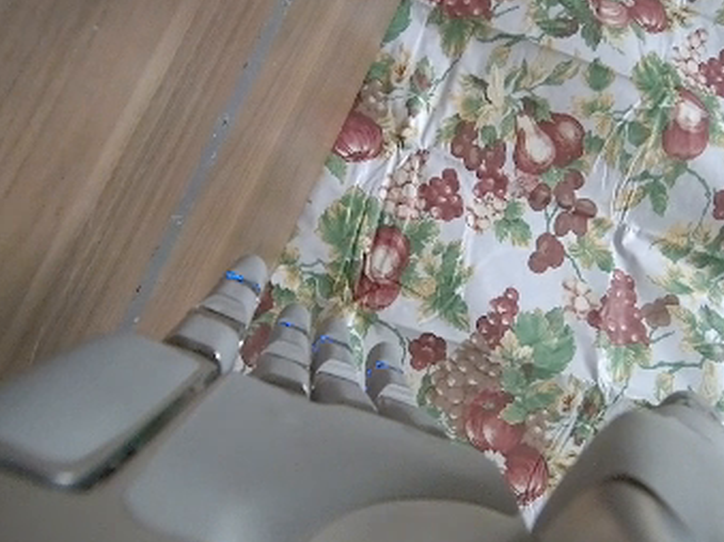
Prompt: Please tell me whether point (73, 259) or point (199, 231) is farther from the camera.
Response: Farther: point (199, 231)

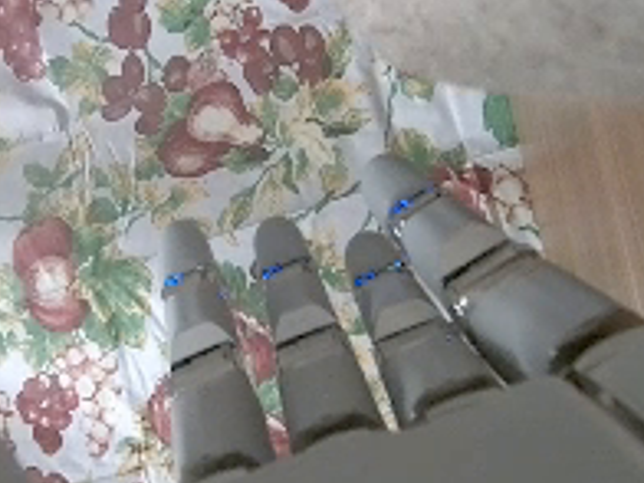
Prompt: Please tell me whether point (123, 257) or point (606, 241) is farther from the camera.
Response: Farther: point (123, 257)

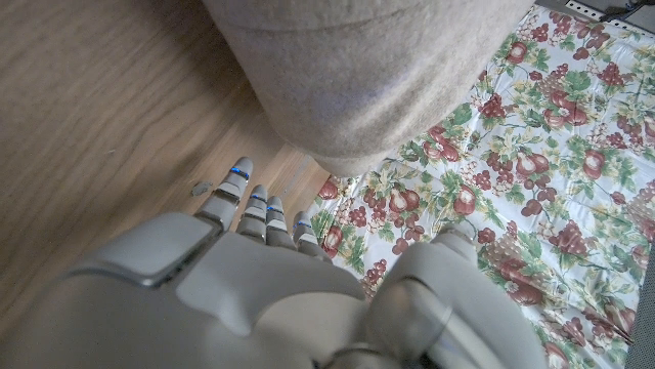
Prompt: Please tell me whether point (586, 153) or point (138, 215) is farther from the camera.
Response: Farther: point (586, 153)

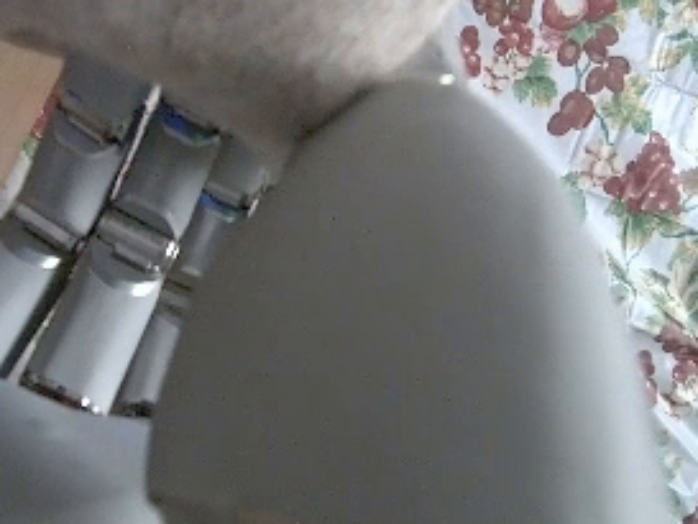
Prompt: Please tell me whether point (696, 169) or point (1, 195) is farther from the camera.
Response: Farther: point (696, 169)

